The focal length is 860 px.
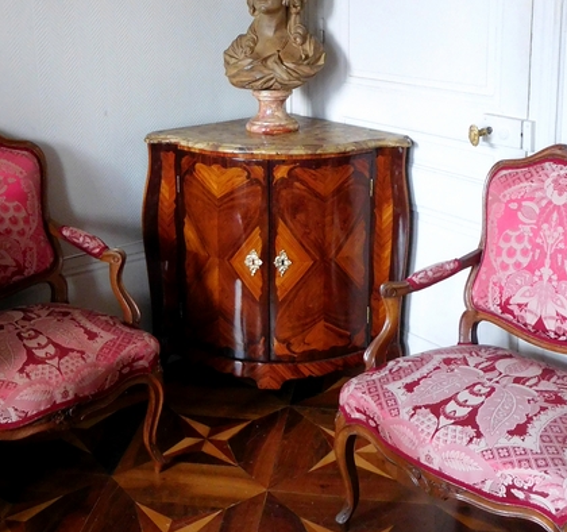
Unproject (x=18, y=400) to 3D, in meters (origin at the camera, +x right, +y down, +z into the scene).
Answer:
(-0.60, 0.30, 1.92)

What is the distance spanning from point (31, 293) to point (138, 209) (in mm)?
456

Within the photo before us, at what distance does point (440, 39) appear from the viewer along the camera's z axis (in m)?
2.40

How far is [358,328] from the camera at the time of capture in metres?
2.62

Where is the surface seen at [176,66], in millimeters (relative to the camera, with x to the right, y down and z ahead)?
(-342, -633, 2752)

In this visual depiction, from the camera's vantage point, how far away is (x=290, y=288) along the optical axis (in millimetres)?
2505

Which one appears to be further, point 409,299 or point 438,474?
point 409,299

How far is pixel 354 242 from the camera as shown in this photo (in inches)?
100

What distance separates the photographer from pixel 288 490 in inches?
87.3

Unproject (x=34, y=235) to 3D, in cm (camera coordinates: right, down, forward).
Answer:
(-69, -8, 238)

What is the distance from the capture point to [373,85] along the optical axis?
2650 millimetres

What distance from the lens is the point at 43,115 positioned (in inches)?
99.1

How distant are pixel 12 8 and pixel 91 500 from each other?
1.35 meters

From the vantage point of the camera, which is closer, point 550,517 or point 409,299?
point 550,517

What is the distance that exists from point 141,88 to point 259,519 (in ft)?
4.51

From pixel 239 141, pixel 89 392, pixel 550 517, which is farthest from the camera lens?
pixel 239 141

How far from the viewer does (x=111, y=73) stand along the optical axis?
2616 millimetres

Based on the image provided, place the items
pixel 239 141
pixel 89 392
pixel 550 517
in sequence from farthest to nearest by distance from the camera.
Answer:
pixel 239 141 > pixel 89 392 > pixel 550 517

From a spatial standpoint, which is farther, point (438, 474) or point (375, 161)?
point (375, 161)

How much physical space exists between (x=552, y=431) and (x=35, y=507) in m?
1.29

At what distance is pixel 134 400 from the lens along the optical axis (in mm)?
2703

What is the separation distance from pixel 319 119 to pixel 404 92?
1.30 ft

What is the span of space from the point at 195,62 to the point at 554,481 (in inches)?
70.4
